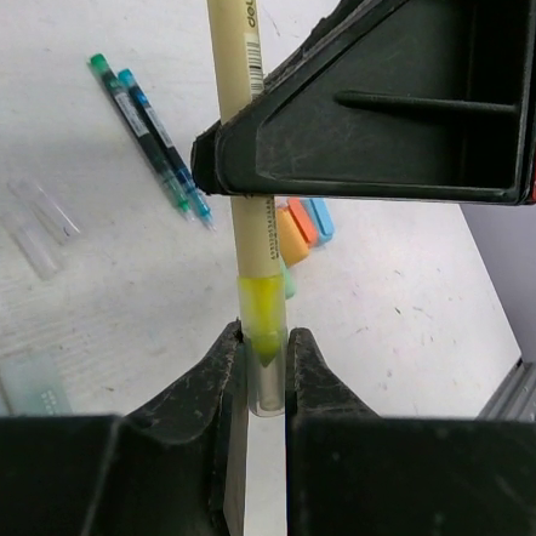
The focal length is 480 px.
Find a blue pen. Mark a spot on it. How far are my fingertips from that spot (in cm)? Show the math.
Where the fingertips would meet: at (273, 338), depth ≈ 14.9 cm
Blue pen: at (147, 113), depth ≈ 32.0 cm
Ahead = object depth − fingertip depth = 32.0 − 14.9 = 17.1 cm
Right of the fingertips ≈ -9.1 cm
Down from the fingertips ≈ -13.2 cm
Distance = √(ahead² + right² + down²) = √(17.1² + (-9.1)² + (-13.2)²) = 23.4 cm
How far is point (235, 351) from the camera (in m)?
0.12
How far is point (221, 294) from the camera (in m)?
0.33
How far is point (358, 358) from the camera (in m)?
0.42
